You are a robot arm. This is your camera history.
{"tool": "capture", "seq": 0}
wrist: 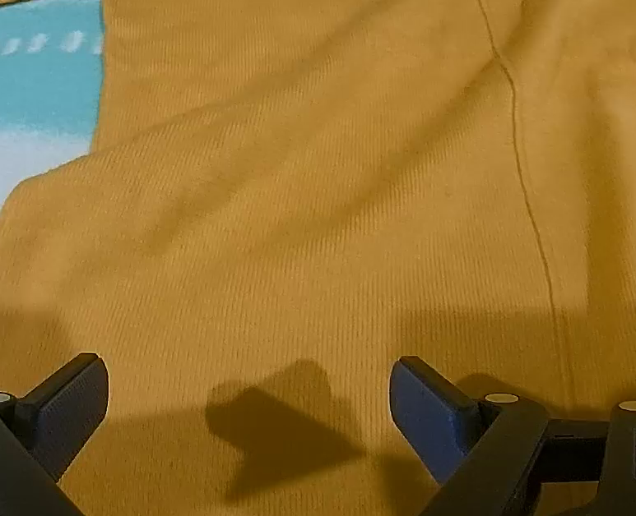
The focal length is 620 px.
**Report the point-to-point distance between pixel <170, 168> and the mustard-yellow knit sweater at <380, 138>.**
8.7cm.

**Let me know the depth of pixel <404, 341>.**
20.3cm.

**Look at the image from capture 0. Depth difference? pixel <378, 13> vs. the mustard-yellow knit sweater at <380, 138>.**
4.4cm.

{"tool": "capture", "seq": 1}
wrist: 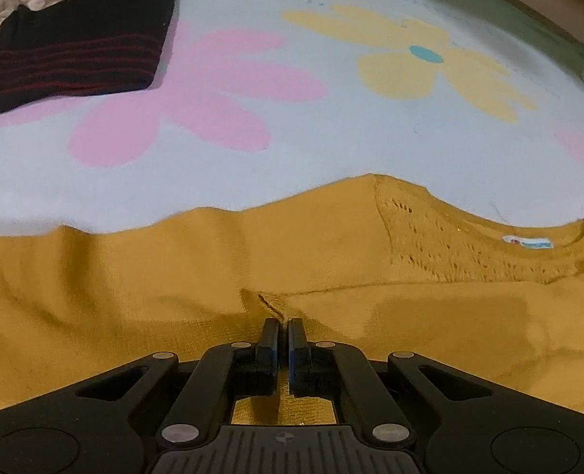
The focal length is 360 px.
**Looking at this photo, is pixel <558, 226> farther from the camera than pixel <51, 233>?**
Yes.

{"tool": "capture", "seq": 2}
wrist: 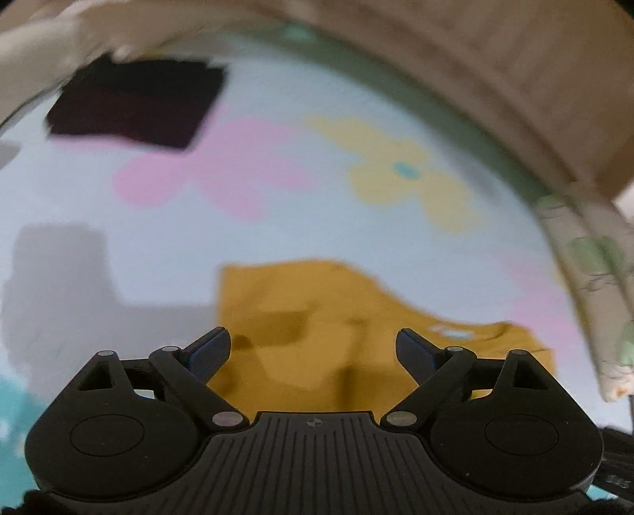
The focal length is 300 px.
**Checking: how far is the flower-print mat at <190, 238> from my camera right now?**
21.9cm.

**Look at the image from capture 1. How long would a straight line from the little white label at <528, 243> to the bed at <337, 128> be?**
18.2cm.

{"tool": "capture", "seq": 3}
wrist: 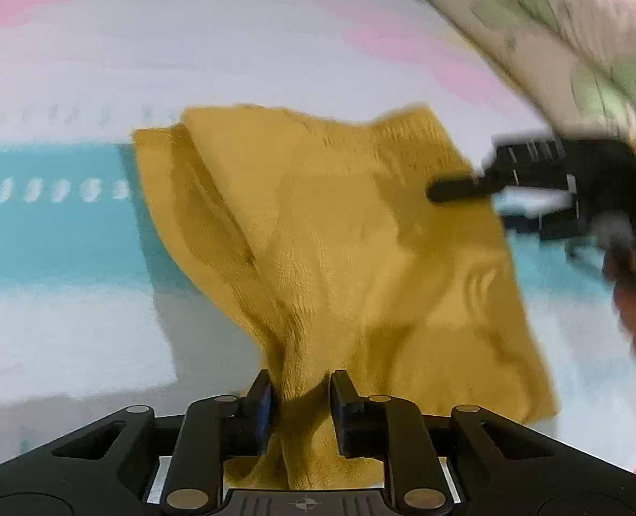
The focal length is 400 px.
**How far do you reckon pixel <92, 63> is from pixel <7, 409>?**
26.4cm.

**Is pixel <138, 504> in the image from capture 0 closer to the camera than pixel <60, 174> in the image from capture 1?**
Yes.

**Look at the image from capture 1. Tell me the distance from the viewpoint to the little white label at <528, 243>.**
24.5cm.

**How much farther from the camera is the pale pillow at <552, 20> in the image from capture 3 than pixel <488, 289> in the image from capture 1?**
36.1cm.

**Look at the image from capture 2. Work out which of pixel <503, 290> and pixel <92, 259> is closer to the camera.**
Pixel <92, 259>.

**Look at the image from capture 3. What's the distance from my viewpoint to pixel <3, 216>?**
16.3cm.

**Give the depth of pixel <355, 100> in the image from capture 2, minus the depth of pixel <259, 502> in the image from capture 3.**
48.3cm.

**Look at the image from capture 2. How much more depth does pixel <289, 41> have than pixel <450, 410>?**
59.9cm.

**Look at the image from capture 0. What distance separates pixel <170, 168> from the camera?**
22.2cm.

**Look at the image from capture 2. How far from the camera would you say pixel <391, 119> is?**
56.3cm.

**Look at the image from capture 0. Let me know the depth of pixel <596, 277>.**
21.9cm.

